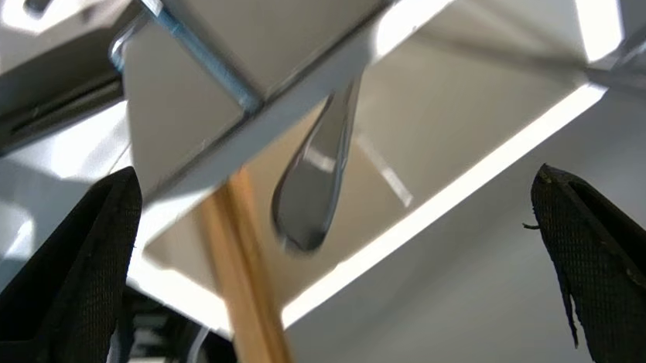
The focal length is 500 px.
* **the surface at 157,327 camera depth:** 722 mm
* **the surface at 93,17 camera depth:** 630 mm
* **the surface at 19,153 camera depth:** 459 mm
